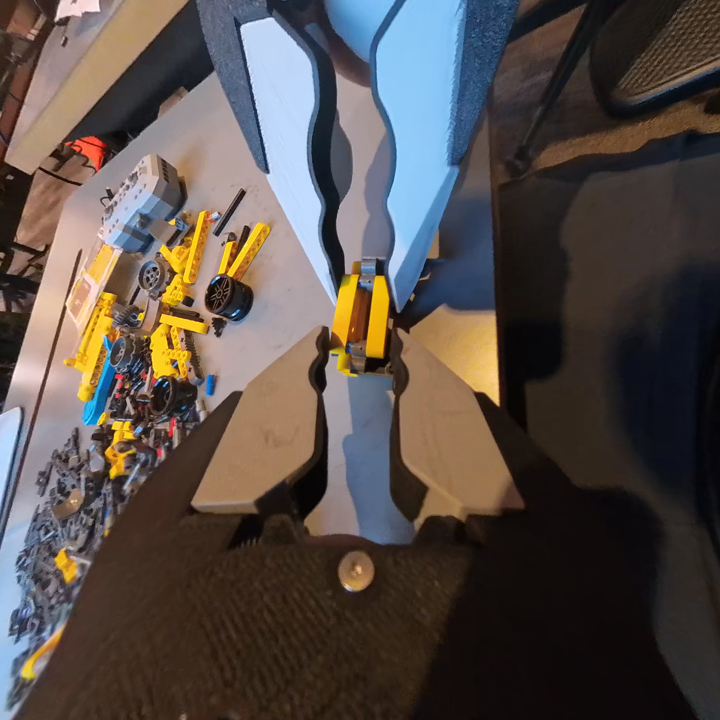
Subtracting the depth of the surface at (x=329, y=88) from that of the surface at (x=85, y=218) gives 38.8 cm.
From where the picture was taken, the surface at (x=133, y=345) is about 29.3 cm away.
The distance between the lens and the surface at (x=481, y=172) is 15.5 cm.
